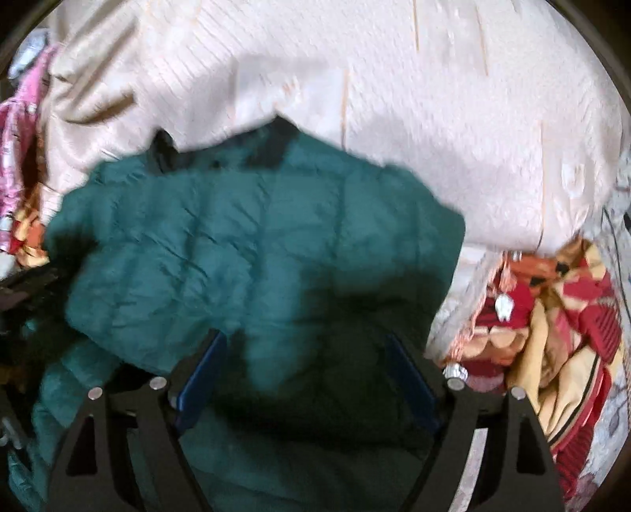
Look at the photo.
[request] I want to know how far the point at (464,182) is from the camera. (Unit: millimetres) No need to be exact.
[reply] 178
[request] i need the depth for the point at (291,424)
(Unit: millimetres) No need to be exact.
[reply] 110
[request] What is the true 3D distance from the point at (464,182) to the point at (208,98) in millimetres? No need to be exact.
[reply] 262
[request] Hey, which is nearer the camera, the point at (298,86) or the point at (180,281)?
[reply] point at (180,281)
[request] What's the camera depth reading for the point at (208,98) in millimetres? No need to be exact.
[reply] 185
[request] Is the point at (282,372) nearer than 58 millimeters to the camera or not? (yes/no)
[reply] No.
